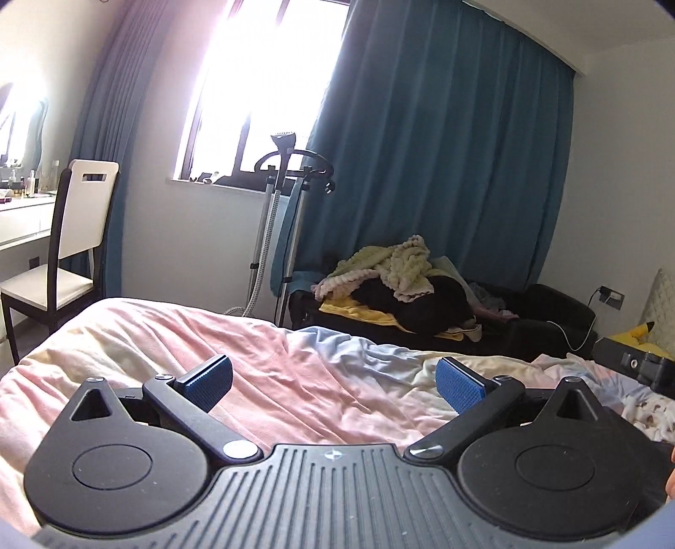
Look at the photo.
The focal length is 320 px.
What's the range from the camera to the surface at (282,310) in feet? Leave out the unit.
4.5
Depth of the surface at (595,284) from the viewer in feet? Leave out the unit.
4.3
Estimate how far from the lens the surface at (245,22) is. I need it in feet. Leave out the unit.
4.4
